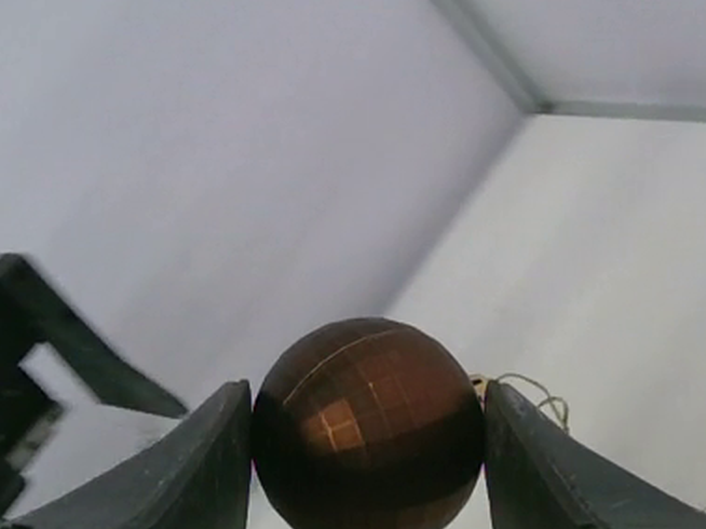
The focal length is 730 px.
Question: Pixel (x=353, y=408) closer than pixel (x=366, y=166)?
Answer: Yep.

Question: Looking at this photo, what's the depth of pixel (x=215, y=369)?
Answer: 873 mm.

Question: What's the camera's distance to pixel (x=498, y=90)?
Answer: 952 mm.

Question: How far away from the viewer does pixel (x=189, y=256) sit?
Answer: 831 mm.

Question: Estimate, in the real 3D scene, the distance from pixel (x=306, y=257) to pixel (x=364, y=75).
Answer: 226 mm.

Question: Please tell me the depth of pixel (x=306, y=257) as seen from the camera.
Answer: 892 mm.

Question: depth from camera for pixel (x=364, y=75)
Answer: 872 mm.

